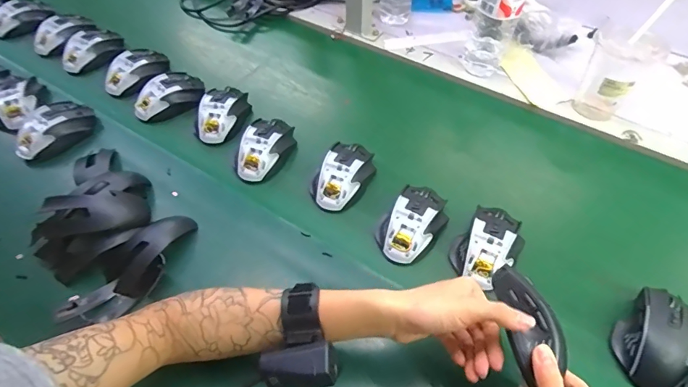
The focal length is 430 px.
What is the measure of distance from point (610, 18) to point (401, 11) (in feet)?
1.287

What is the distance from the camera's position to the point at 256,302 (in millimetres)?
407

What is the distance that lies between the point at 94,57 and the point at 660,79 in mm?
1003

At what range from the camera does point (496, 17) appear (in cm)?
66.1

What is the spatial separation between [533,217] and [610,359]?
7.84 inches

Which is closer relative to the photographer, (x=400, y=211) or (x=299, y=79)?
(x=400, y=211)

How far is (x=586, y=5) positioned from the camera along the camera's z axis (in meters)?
0.815

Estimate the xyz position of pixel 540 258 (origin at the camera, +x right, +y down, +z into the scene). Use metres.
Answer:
(0.254, 0.084, 0.551)

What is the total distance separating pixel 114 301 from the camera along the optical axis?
50.2cm

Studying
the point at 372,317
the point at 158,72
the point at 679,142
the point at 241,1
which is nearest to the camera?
the point at 372,317

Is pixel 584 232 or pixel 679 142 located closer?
pixel 584 232

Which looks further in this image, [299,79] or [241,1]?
[241,1]

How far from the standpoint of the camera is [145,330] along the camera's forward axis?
1.271 feet

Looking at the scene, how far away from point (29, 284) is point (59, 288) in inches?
1.69

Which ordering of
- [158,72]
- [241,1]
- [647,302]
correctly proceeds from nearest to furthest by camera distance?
[647,302], [158,72], [241,1]

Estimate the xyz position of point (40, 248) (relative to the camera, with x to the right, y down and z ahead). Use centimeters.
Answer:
(-37.4, 6.8, 52.7)

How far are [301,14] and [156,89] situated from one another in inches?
13.89

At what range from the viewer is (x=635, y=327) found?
0.463 meters

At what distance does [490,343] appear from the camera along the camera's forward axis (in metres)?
0.382

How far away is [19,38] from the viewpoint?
2.886 feet

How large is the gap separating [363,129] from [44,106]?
50.6 cm

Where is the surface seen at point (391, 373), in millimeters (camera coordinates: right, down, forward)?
(53, 202, 480)

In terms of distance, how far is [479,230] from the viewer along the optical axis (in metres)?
0.523
